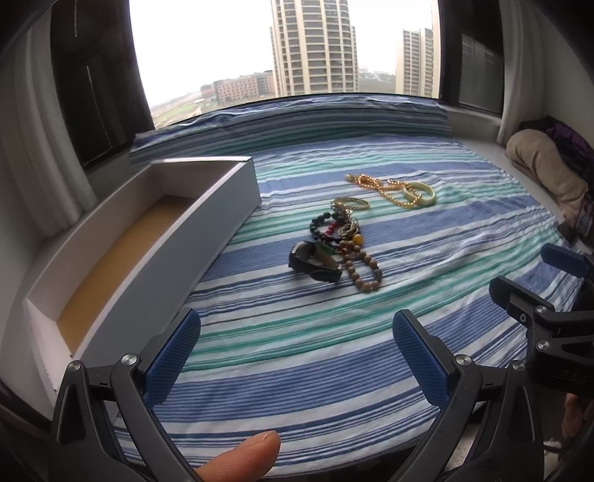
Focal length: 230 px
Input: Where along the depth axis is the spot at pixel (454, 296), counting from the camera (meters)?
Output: 0.264 meters
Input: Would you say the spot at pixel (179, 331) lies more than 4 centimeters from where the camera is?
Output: yes
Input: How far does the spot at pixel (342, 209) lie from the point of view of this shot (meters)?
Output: 0.390 meters
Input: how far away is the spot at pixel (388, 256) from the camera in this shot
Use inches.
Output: 13.0 inches
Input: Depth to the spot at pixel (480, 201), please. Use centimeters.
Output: 40.5 centimeters
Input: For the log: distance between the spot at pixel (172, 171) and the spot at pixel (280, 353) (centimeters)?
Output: 46.7 centimeters
